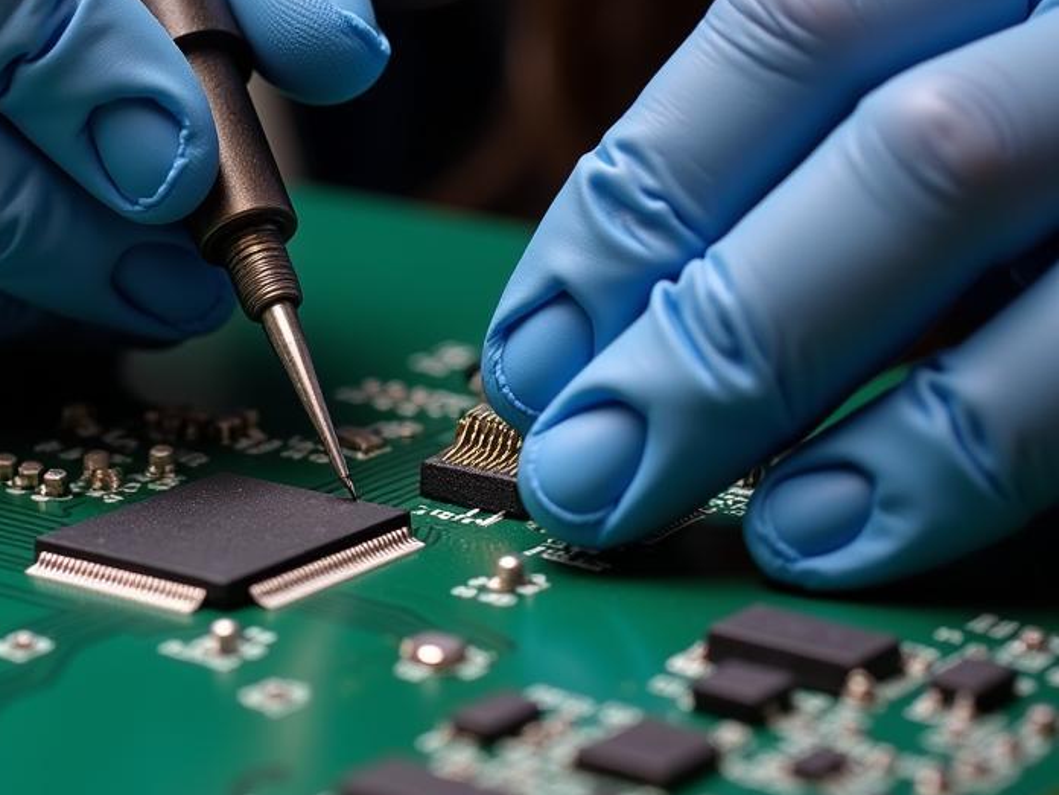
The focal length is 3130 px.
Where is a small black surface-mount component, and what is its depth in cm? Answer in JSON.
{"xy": [224, 544], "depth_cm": 23.9}
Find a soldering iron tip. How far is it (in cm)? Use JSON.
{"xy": [305, 383], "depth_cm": 26.0}
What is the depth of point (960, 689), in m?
0.21
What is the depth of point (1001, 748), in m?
0.21
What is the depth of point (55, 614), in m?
0.23
